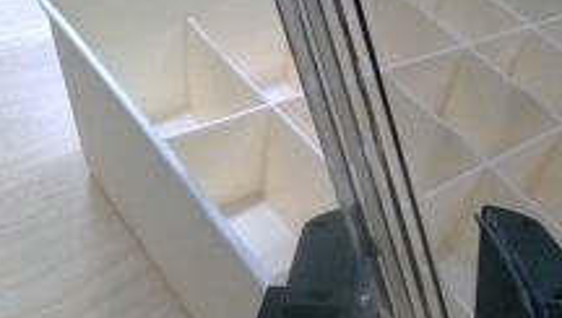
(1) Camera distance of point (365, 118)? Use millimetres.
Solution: 80
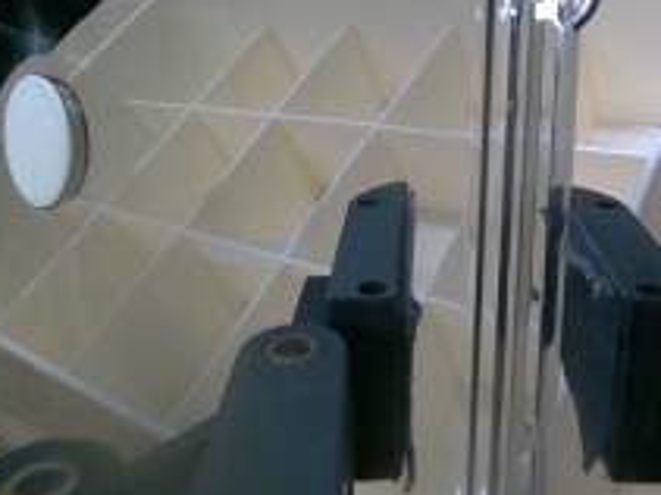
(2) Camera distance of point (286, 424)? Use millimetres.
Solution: 59
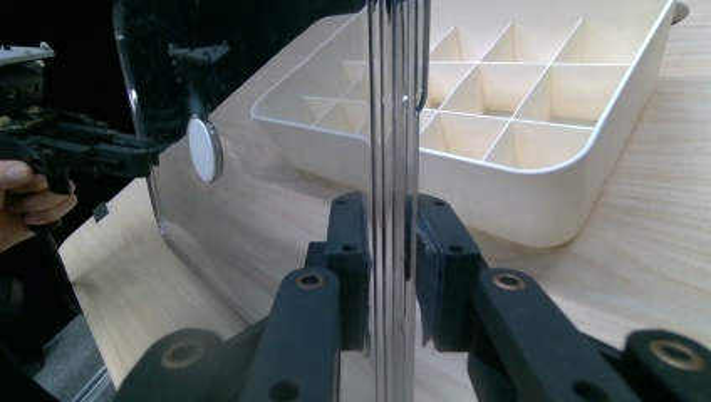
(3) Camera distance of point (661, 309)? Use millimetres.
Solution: 177
